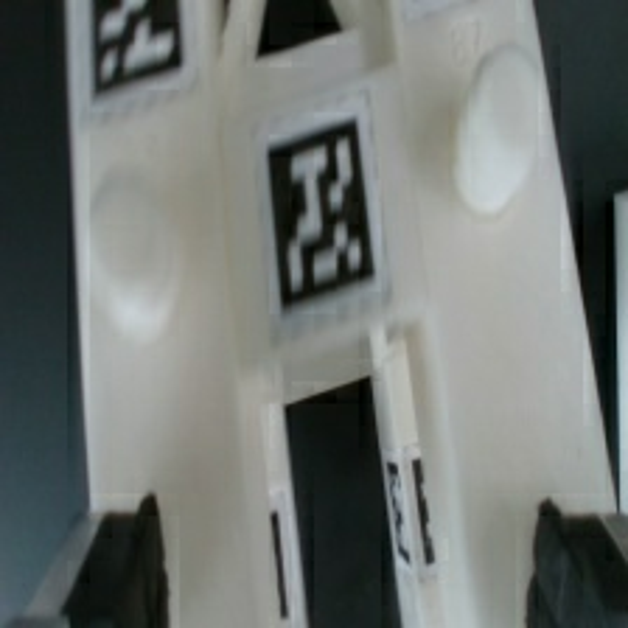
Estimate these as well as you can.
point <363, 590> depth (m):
0.218
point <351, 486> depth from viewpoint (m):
0.210
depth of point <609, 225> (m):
0.201
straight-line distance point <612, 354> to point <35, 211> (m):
0.260
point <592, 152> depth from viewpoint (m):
0.196
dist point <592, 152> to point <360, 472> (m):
0.131
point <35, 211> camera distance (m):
0.185
